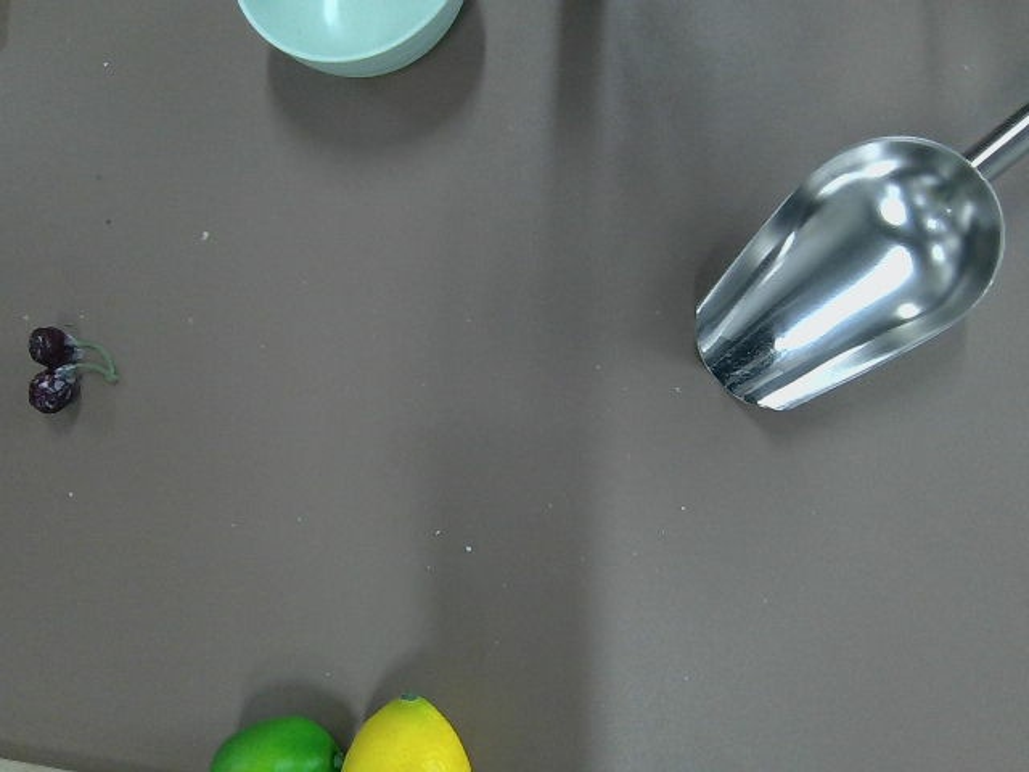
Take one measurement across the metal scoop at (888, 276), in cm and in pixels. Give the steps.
Physical size ≈ 9.7 cm
Opposite edges: (826, 163), (924, 340)
Size in the image = sqrt((924 - 826)^2 + (340 - 163)^2) = 202 px
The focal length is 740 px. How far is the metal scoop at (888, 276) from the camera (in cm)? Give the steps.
Depth = focal length * physical size / size in the image = 740 * 9.7 / 202 = 35.5 cm
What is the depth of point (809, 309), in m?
0.368
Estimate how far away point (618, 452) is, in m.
0.399
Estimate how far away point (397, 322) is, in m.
0.426
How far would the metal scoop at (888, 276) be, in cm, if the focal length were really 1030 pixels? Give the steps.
Depth = focal length * physical size / size in the image = 1030 * 9.7 / 202 = 49.5 cm
